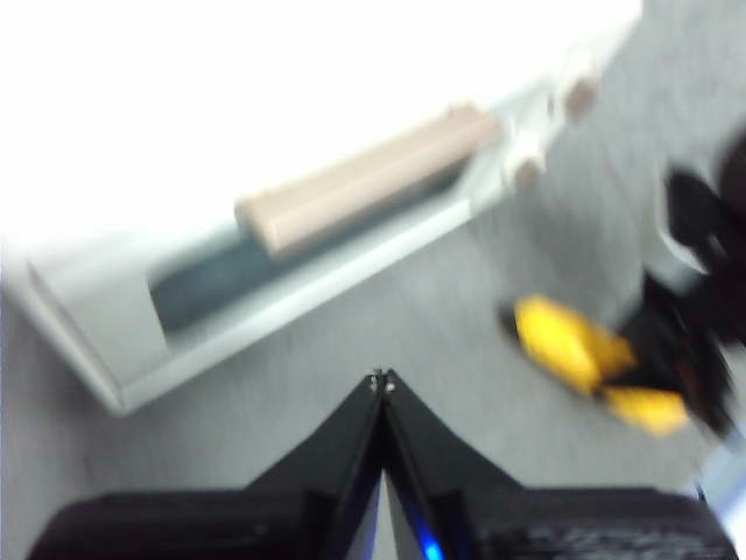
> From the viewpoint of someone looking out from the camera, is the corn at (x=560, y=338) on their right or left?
right
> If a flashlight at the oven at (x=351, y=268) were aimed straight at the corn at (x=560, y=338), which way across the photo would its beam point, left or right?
right
